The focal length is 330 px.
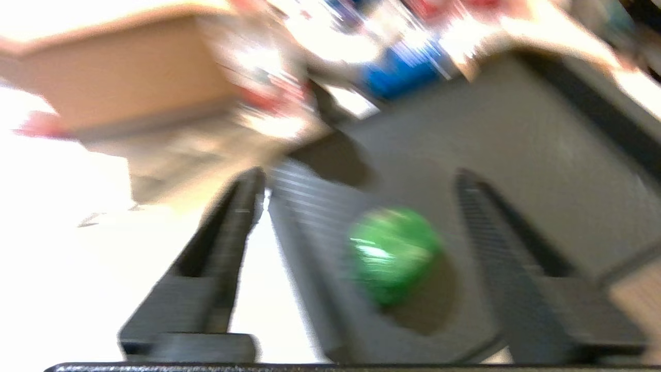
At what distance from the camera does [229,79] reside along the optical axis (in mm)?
405

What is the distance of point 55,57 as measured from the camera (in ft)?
1.068

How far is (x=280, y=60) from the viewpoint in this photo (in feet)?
1.208

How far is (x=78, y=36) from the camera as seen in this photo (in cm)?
31.4

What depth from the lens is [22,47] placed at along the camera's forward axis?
1.017 feet

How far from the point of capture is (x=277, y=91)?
14.58 inches

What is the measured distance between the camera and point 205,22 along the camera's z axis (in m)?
0.339
